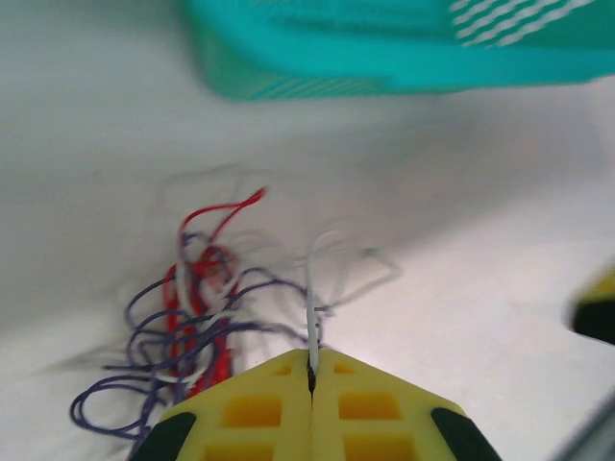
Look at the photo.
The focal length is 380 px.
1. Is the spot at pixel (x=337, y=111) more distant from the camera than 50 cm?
No
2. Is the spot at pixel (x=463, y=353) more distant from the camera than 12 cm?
Yes
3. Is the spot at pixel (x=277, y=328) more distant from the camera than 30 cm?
No
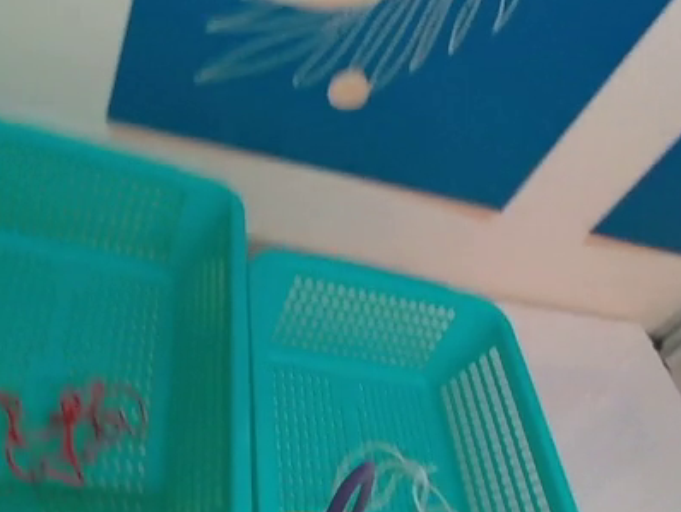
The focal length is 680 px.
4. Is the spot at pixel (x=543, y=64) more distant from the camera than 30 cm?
Yes
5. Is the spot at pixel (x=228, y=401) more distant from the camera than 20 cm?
Yes
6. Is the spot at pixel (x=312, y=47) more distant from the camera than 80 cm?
No
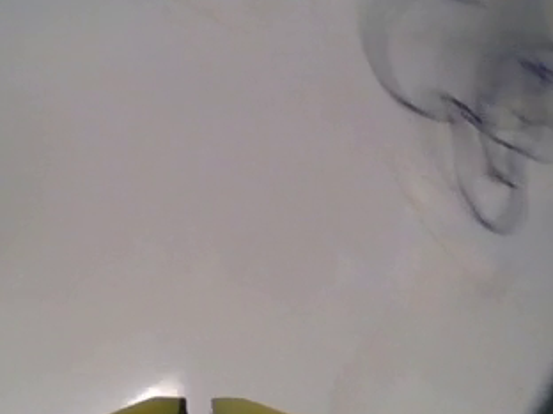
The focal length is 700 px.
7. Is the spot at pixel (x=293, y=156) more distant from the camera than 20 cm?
Yes
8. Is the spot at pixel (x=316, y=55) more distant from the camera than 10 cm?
Yes
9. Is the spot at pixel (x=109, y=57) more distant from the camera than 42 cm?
No
